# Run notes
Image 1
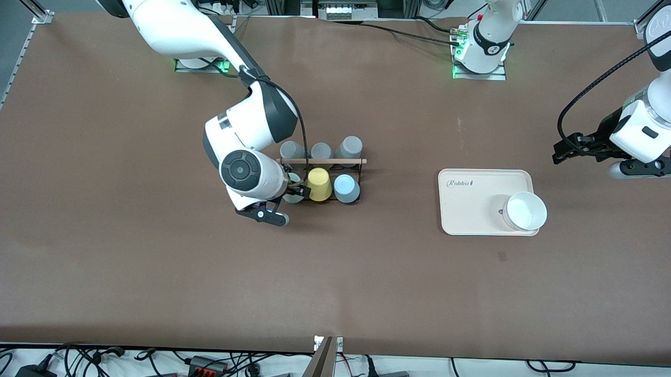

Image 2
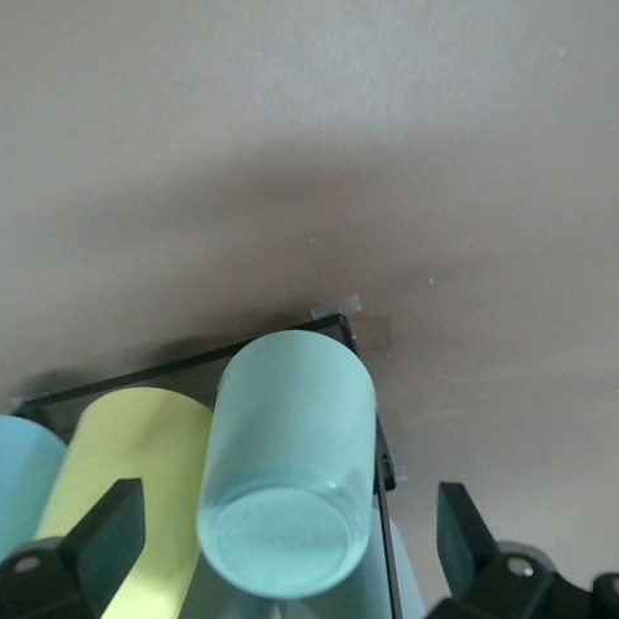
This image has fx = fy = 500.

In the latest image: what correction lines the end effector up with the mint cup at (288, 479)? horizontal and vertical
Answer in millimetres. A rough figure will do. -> left by 2 and up by 7
